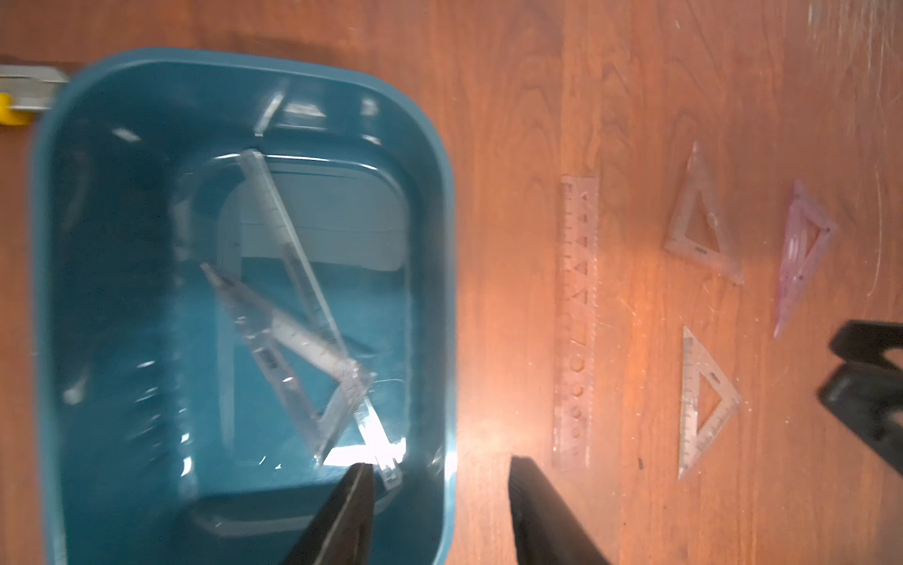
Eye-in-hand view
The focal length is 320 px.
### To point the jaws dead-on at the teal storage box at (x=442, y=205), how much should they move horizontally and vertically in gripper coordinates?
0.2 cm to the left, 5.2 cm up

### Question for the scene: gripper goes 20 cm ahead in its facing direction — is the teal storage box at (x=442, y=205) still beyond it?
no

